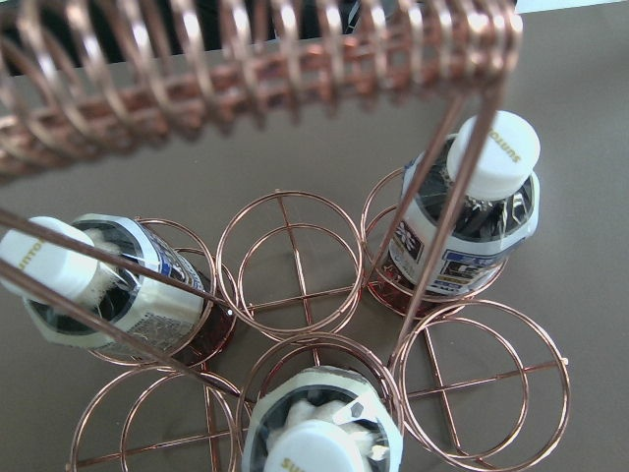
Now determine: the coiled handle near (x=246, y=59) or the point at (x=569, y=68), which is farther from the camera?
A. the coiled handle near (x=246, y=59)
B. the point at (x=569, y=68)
B
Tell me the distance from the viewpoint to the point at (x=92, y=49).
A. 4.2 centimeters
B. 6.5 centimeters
B
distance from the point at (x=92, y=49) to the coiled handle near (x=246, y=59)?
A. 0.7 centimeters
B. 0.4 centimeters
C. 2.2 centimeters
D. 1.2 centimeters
C
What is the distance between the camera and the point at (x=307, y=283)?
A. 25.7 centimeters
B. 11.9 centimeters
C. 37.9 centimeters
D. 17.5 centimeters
C
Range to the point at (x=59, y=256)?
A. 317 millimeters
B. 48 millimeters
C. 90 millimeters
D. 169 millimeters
D
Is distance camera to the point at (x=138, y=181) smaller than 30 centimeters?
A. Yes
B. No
B
